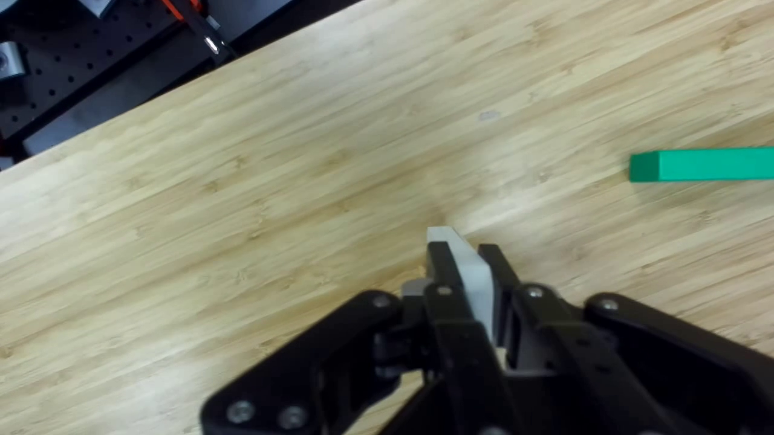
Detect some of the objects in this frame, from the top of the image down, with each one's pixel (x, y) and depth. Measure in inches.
- black perforated metal plate: [60, 63]; 18.1 in
- green rectangular block: [736, 164]; 8.3 in

